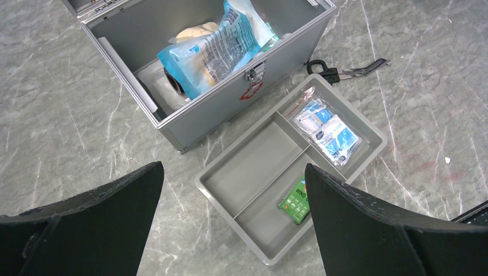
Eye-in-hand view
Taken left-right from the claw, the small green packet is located 7cm to the right.
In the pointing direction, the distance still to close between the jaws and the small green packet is 6cm.
